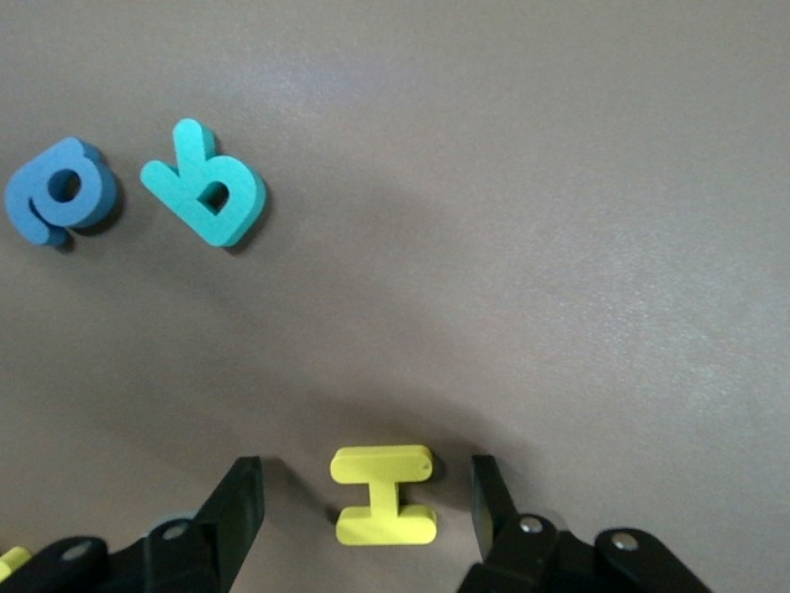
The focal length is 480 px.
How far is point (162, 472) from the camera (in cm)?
16.0
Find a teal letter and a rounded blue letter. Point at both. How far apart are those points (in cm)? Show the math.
Teal letter: at (206, 185), depth ~ 14.3 cm
Rounded blue letter: at (61, 190), depth ~ 15.1 cm
Difference in the image plane ~ 5.0 cm
Depth difference = 15.1 - 14.3 = 0.8 cm
Straight-line distance = sqrt(difference in the image plane**2 + depth difference**2) = sqrt(5.0**2 + 0.8**2) = 5.1 cm
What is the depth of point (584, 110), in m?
0.141
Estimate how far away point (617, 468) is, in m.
0.148
